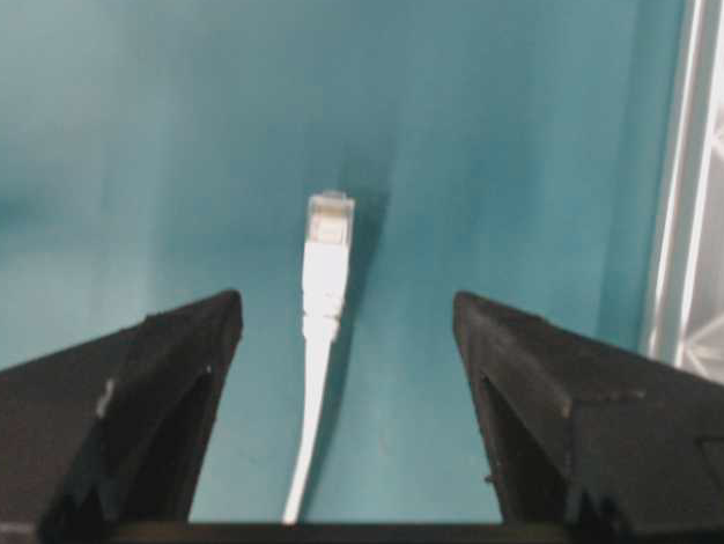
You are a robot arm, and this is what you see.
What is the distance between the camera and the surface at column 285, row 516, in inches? 8.4 in.
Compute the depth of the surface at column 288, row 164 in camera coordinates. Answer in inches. 8.3 in.
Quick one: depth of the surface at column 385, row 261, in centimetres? 20.9 cm.
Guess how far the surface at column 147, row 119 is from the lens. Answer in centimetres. 21.3 cm.
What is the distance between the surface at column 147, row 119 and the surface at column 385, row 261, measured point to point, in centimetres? 7.8 cm.
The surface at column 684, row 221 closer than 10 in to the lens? Yes.
